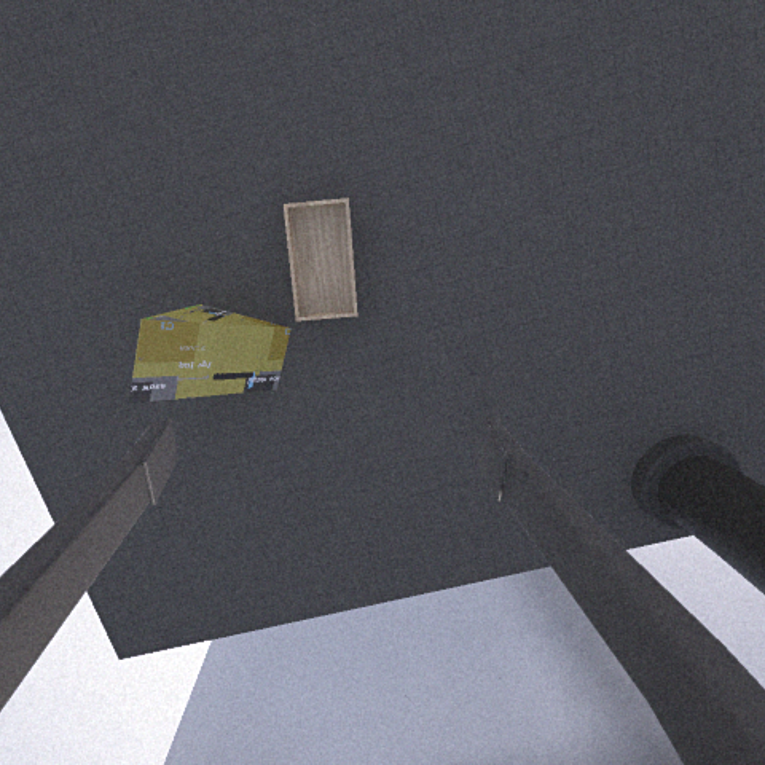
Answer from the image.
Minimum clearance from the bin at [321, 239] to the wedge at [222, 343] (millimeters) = 12
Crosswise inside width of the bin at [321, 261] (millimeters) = 46
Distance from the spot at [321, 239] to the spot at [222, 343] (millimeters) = 123
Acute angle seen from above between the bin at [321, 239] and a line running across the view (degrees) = 86
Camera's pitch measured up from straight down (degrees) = 15
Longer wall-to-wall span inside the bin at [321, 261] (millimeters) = 88
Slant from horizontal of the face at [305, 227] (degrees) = 0
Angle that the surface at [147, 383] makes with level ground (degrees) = 55
